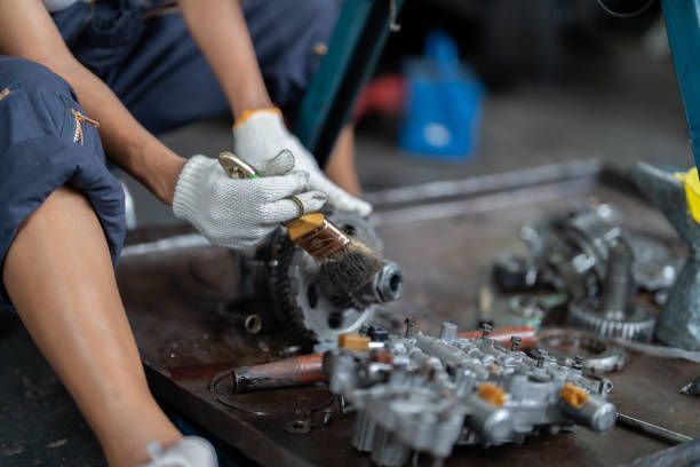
Prompt: What is the distance between the camera and the metal gear at (304, 289)? Roughly is fine.
Response: Roughly 5ft

Prompt: What is the distance between the camera and the cylindrical metal part at (279, 373)? Roughly is fine.
Response: Roughly 4ft

Prompt: What is the distance between the camera and point (283, 282)? Roughly is fine.
Response: Roughly 5ft

Prompt: What is the distance between the camera and the blue plastic bag? Roughly is fine.
Response: Roughly 9ft

